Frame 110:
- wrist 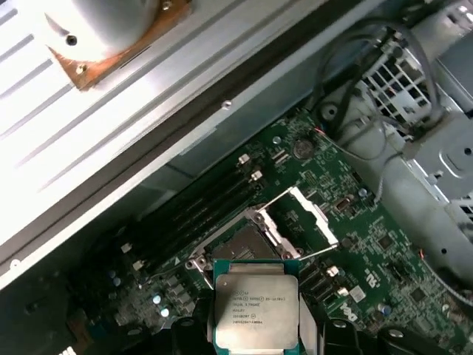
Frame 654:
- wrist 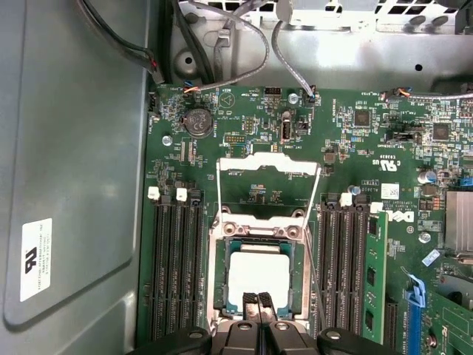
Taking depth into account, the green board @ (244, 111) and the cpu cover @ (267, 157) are 7.0 cm apart.
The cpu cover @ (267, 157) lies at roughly 16.7 cm from the camera.
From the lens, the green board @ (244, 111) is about 22.3 cm away.
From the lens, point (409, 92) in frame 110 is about 25.1 cm away.
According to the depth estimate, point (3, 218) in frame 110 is 32.4 cm from the camera.
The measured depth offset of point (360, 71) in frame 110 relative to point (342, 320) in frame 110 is 19.8 cm.
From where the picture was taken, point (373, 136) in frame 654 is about 21.8 cm away.
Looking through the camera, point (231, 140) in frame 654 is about 22.2 cm away.
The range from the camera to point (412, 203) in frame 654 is 21.5 cm.
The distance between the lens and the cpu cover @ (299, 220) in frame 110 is 29.3 cm.
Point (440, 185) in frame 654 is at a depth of 21.4 cm.
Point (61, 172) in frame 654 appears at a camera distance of 13.0 cm.
